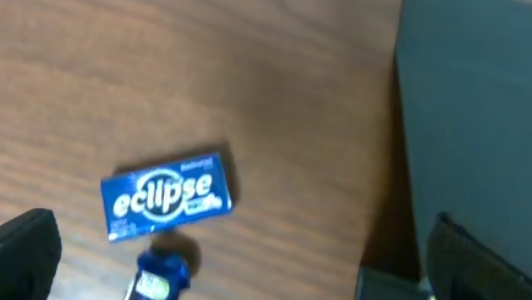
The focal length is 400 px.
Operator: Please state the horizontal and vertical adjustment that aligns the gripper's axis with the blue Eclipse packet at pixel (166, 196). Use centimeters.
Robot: 4.5 cm left; 9.3 cm down
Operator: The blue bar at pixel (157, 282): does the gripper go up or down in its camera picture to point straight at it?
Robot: down
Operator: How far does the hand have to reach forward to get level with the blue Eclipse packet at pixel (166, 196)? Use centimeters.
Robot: approx. 12.1 cm
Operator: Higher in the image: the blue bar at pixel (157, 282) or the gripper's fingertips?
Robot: the gripper's fingertips
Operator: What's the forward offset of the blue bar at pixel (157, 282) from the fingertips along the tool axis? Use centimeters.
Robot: approx. 8.6 cm
